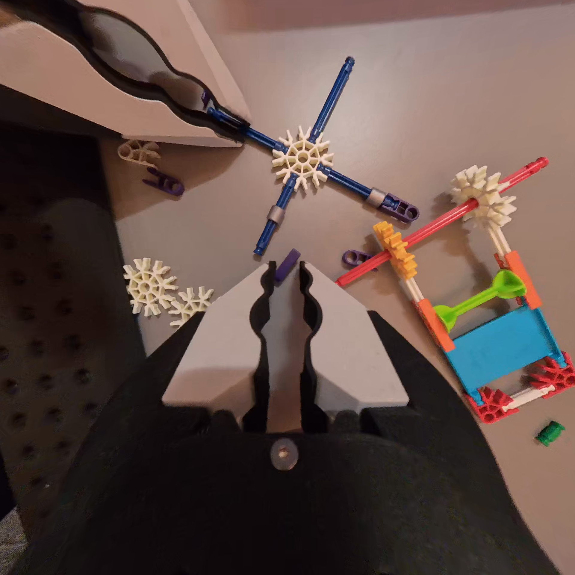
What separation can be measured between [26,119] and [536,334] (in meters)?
0.286

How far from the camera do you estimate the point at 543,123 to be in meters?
0.151

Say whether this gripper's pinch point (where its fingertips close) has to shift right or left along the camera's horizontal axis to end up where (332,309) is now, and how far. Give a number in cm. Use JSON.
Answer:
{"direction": "right", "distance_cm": 1.7}

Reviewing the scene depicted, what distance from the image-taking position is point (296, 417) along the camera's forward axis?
16.8cm

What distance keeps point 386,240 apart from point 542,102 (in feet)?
0.444

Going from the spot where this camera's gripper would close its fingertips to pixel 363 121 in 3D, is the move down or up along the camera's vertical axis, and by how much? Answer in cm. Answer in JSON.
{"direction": "up", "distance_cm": 9.0}

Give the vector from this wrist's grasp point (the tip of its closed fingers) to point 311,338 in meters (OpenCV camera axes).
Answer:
(0.008, 0.032, -0.071)

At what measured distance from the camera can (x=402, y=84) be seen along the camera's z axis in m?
0.151

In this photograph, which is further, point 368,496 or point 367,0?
point 367,0

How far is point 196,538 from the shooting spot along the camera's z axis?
0.129 feet

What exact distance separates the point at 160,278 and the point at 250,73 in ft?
0.466

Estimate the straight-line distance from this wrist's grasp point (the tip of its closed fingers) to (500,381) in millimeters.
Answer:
165

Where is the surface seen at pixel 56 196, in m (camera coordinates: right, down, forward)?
(-0.133, -0.053, 0.139)

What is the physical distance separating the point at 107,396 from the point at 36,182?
131 mm

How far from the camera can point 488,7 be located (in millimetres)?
146

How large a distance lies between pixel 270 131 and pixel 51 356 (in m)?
0.193

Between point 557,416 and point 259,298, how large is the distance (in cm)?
22.4

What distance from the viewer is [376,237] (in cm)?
14.8

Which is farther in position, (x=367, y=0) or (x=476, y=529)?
(x=367, y=0)

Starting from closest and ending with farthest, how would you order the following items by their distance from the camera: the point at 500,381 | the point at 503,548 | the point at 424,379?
the point at 503,548 → the point at 424,379 → the point at 500,381

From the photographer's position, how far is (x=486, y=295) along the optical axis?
14.5 cm

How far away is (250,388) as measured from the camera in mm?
69

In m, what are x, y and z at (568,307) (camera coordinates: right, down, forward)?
(0.186, 0.013, 0.160)

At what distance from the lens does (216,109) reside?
14.6 centimetres

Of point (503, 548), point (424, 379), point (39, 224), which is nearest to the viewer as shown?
point (503, 548)

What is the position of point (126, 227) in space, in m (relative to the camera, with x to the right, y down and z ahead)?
(-0.106, -0.039, 0.159)

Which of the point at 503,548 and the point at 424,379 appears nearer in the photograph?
the point at 503,548
